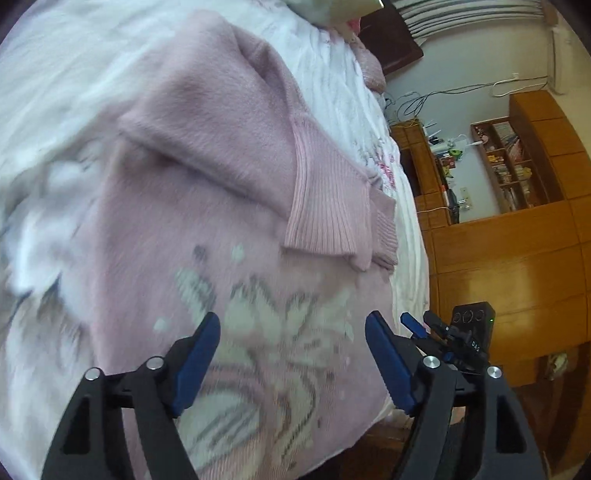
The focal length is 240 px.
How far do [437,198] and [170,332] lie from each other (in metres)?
2.114

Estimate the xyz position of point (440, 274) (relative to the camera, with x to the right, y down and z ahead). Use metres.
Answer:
(1.119, 0.258, 1.583)

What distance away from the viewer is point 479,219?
1.465 metres

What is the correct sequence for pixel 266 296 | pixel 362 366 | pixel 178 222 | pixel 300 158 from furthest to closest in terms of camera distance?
pixel 362 366 > pixel 300 158 > pixel 266 296 > pixel 178 222

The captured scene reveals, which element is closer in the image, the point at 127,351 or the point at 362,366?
the point at 127,351

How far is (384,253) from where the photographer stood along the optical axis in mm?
360

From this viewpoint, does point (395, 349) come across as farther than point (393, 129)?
No

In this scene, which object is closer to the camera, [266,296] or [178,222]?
[178,222]

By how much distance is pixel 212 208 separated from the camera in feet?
0.469

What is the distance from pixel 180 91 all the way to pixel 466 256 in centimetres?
194.8

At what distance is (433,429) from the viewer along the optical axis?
4.1cm

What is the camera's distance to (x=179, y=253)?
120 millimetres

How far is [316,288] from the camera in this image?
8.30 inches

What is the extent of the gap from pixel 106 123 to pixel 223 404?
0.181m

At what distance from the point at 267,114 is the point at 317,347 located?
0.704 ft

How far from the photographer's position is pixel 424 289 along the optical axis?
26.27 inches

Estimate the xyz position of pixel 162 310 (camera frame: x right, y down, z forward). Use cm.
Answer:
(-6.8, 3.6, 10.5)

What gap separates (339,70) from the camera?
0.516 meters

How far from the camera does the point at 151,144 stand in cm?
10.9

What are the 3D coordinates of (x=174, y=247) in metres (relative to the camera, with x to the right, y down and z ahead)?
(-0.066, 0.004, 0.118)

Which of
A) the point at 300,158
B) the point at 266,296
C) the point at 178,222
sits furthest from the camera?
the point at 300,158

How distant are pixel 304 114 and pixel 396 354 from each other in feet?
0.800

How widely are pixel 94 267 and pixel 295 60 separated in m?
0.361
